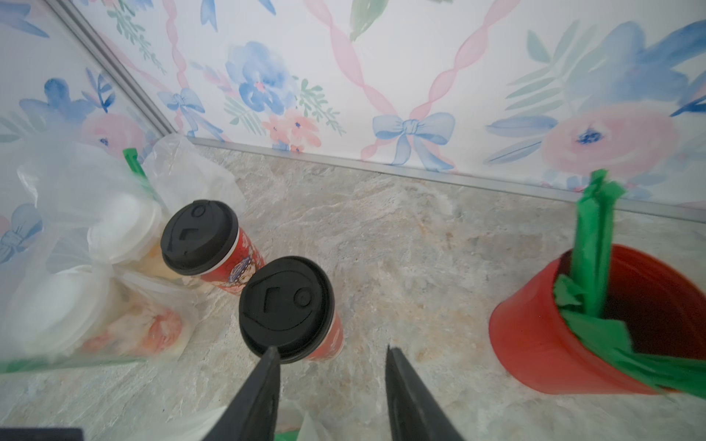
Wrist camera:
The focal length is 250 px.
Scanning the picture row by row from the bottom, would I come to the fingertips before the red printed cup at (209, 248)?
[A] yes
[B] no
A
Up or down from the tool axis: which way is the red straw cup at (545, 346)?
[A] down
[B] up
A
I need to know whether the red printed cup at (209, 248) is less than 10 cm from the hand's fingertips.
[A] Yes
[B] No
B
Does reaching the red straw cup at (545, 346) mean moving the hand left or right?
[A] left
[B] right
B
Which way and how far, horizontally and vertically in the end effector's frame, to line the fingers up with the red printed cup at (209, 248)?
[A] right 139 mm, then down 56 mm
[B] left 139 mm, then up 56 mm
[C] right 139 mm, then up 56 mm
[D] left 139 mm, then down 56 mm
D
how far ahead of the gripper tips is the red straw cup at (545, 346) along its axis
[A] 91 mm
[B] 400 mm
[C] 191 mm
A
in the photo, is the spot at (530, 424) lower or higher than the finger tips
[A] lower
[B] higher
A
